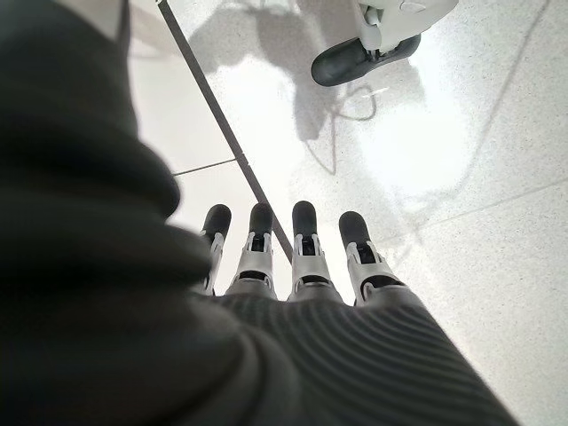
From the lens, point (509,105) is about 43.0 centimetres away.
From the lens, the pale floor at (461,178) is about 48.4 centimetres away.
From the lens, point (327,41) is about 50.2 centimetres away.
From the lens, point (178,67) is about 53.7 centimetres away.
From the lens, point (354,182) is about 55.6 centimetres away.
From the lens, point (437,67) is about 45.2 centimetres away.
